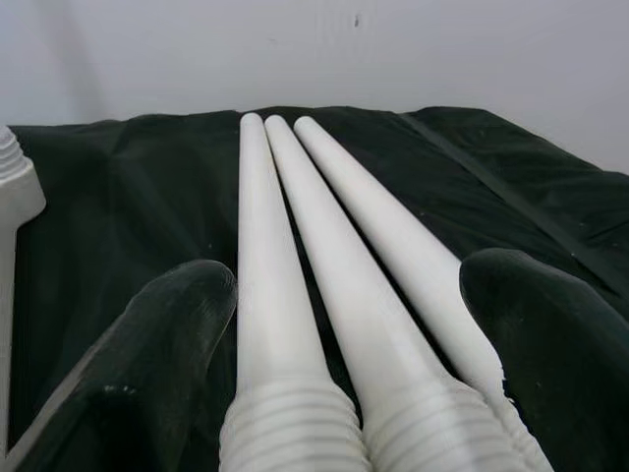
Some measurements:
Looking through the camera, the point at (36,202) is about 12.0 in away.
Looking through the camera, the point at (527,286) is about 3.0 in away.
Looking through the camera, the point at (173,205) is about 11.9 in away.
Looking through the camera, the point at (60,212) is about 12.0 in away.
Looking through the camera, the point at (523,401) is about 3.1 in away.
